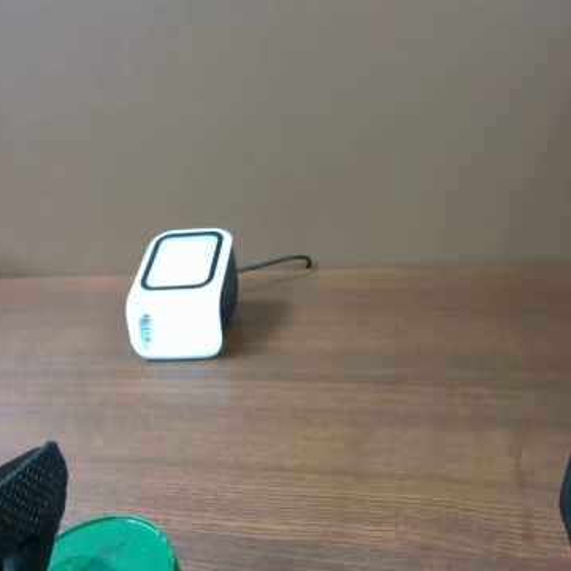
How far do I shift left or right to line up with the green-lidded jar? Roughly is fine.
Answer:
left 82 mm
Would the green-lidded jar remain out ahead of the end effector after it moves 100 mm forward?
Answer:
no
For the gripper to line up with the green-lidded jar, what vertical move in the tool frame is needed? Roughly is fine.
Answer:
down 112 mm
